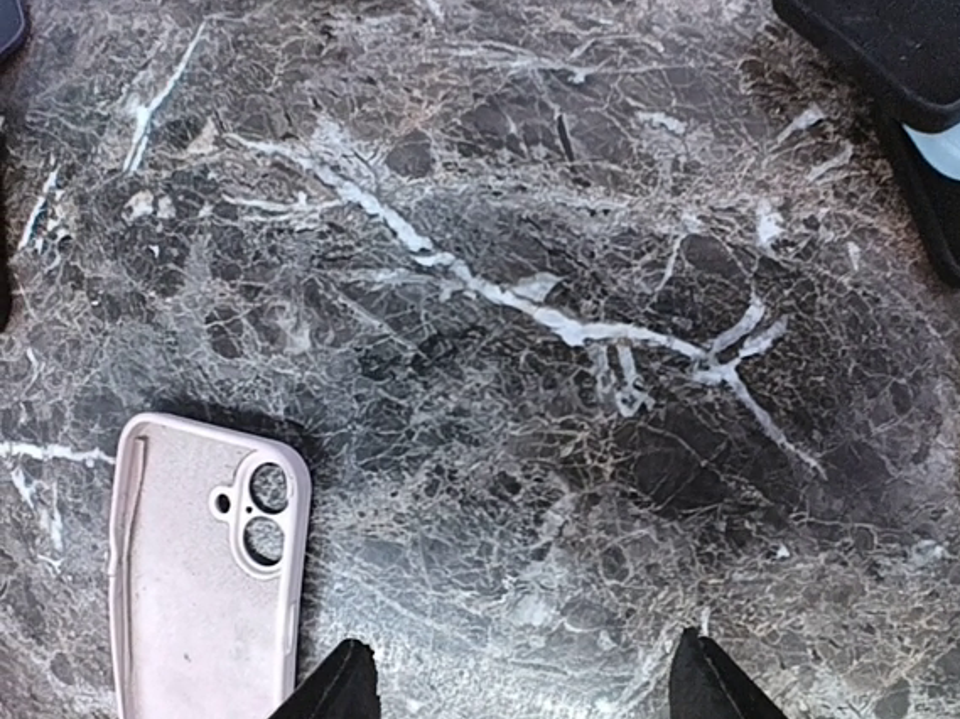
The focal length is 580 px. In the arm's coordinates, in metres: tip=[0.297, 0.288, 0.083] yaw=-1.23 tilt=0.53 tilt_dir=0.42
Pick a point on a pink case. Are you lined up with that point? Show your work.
Pink case: at (204, 615)
Spot straight below the gripper: (539, 573)
Error right in the picture: about -0.114 m
Error up in the picture: about -0.023 m
Picture right, in the arm's axes = (cos(yaw), sin(yaw)) = (cos(-1.23), sin(-1.23)) = (0.334, -0.942)
Picture up, in the arm's axes = (-sin(yaw), cos(yaw)) = (0.942, 0.334)
Move = error right * picture right + error up * picture up = -0.114 * (0.334, -0.942) + (-0.023) * (0.942, 0.334) = (-0.060, 0.100) m
Goal = tip + move = (0.297, 0.288) + (-0.060, 0.100) = (0.237, 0.388) m
Length of the move = sqrt((-0.060)^2 + 0.100^2) = 0.117 m
Lined up (within 0.02 m)? 0.117 >= 0.02, so no
